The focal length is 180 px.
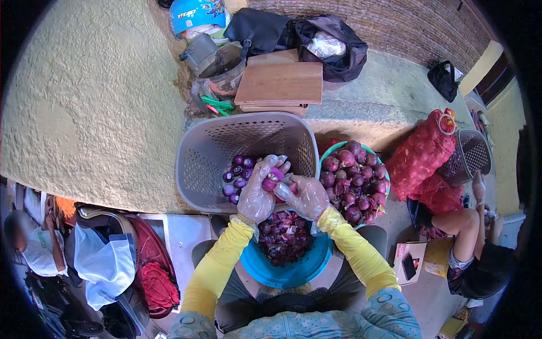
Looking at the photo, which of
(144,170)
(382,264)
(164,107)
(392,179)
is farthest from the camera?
(392,179)

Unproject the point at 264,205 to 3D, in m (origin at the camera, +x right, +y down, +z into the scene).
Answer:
(0.000, 0.078, 0.381)

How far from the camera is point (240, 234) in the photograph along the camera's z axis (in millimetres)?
360

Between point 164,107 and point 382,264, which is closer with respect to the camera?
point 382,264

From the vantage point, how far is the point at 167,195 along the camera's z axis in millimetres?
533

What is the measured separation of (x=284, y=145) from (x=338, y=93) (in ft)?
1.081

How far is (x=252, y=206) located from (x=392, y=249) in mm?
896

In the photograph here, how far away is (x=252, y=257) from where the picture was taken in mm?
727

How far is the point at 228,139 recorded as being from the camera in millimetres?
710

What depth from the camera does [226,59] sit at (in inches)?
22.76

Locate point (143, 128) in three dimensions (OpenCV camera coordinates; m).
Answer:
(-0.347, -0.120, 0.402)

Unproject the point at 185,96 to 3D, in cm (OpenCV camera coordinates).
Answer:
(-33.3, -30.7, 63.3)

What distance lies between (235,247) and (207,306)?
152 millimetres

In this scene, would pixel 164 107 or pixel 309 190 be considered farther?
pixel 164 107

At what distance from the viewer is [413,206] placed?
768 millimetres

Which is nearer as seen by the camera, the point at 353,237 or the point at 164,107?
the point at 353,237

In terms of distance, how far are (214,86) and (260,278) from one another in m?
0.770

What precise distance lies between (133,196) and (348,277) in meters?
0.611

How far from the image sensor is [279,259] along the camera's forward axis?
77.3cm

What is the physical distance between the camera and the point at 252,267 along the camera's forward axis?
0.669 metres

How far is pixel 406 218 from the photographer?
75.6cm

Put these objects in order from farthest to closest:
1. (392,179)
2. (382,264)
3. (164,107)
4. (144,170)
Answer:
(392,179) > (164,107) > (144,170) > (382,264)

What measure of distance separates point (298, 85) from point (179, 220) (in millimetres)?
622
